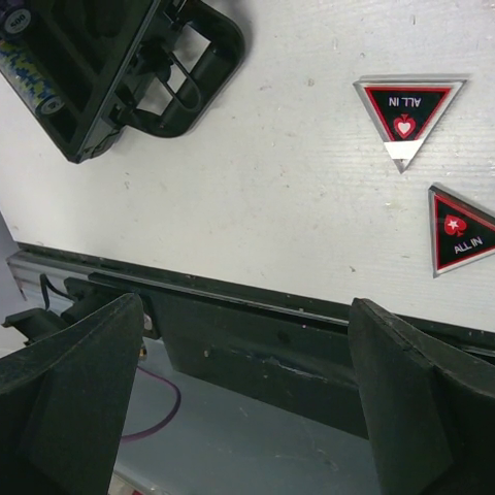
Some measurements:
Measured from the fingertips, the triangular token seen at 406,102 is 20.8 centimetres away.
